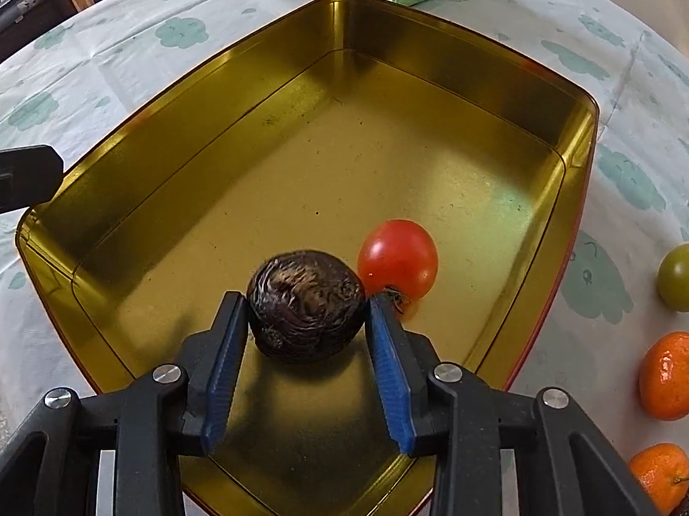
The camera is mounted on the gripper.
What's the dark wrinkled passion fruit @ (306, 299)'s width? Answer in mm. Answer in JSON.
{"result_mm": 33}
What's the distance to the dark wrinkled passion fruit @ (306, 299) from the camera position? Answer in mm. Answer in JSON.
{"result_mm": 103}
